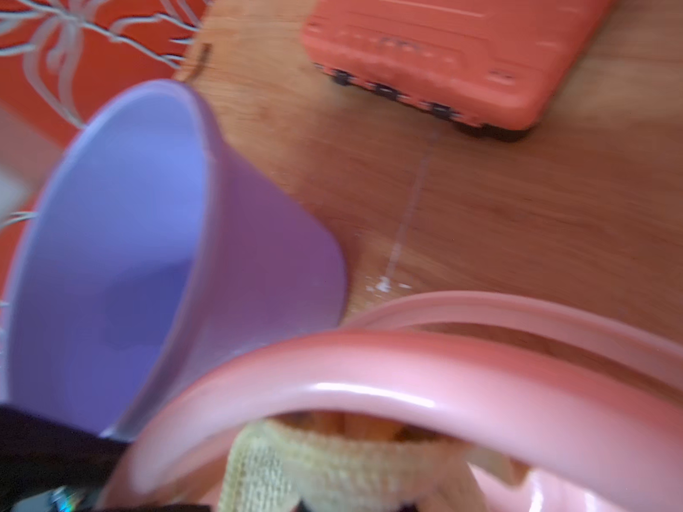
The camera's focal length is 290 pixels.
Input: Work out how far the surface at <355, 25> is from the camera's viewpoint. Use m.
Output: 0.287 m
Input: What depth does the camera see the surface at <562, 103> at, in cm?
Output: 22.8 cm
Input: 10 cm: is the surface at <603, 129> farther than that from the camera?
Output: Yes
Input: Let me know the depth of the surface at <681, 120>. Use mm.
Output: 189 mm
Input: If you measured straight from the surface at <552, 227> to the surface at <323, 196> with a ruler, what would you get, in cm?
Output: 22.5 cm
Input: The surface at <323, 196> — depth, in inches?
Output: 13.2 in
